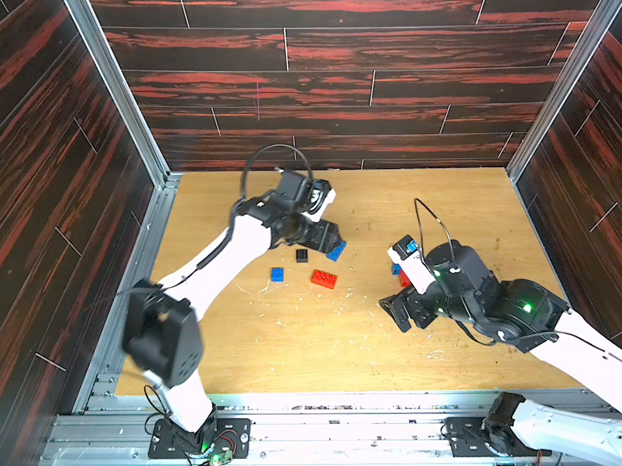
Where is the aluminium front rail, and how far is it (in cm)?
(296, 436), 76.6 cm
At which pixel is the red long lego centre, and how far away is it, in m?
(320, 278), 0.967 m
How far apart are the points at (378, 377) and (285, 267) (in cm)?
36.9
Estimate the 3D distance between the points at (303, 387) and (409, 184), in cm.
69.7
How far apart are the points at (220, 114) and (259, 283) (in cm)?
49.9
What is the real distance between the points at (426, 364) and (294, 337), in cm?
31.7
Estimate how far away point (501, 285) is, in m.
0.522
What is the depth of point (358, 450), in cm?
74.2
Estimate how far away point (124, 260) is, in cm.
106.1
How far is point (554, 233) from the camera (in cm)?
104.8
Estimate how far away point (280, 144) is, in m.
1.156
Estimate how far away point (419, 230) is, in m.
0.591
